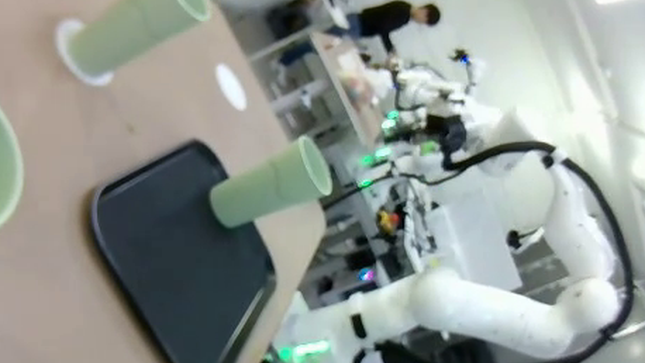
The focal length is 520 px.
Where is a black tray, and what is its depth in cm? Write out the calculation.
Position in the image: (196, 280)
Endpoints: (139, 168), (238, 353)
Apparent size = √((238 - 139)² + (353 - 168)²) = 210 px
Physical size ≈ 25.9 cm
Depth = focal length × physical size / apparent size = 520 × 25.9 / 210 = 64.1 cm
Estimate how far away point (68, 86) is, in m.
0.53
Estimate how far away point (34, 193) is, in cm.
43.6
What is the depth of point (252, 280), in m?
0.76
